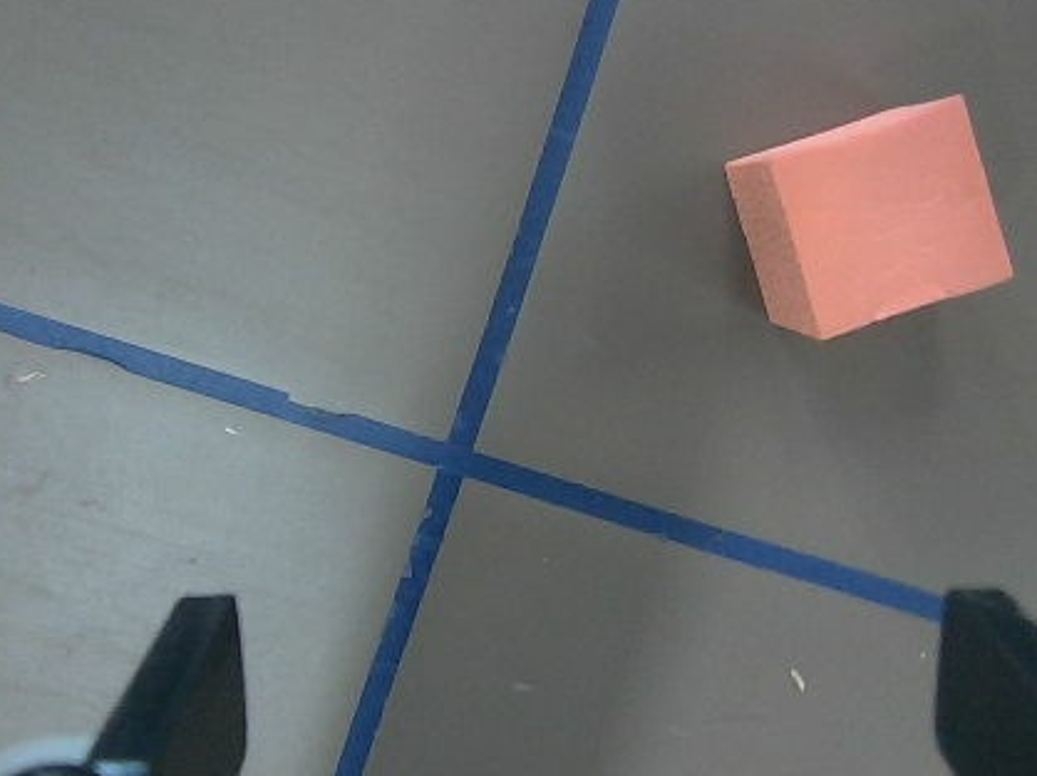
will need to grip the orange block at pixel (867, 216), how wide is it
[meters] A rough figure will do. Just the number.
0.08
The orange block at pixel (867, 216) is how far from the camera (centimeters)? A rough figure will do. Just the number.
36
